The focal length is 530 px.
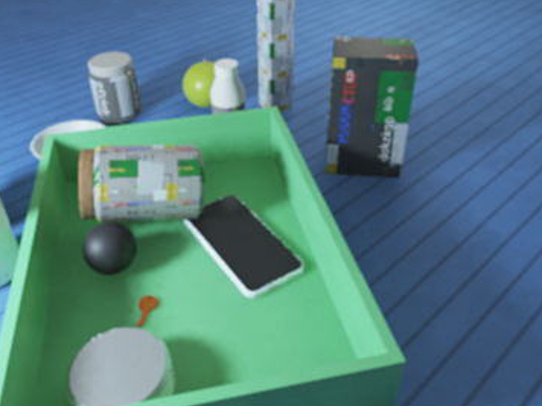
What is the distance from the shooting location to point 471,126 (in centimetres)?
80.2

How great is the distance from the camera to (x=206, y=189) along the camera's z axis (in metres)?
0.680

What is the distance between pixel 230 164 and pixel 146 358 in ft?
1.096

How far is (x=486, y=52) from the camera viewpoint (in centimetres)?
101.7

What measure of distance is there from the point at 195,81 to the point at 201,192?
296 millimetres

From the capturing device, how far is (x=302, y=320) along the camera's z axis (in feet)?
1.707

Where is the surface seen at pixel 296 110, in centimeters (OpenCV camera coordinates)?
(4.1, -15.1, 84.6)

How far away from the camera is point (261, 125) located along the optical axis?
0.705 metres

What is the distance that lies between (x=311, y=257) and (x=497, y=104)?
0.475 metres

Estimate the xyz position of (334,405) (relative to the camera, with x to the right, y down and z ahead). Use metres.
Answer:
(0.048, 0.154, 0.417)

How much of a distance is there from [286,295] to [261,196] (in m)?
0.163

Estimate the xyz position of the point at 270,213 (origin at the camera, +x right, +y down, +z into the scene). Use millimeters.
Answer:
(-1, 13, 643)

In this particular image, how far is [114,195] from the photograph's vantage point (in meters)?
0.548

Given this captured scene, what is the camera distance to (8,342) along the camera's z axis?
0.413 metres

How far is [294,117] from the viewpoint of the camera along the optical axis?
0.827 metres

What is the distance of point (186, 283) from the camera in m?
0.556
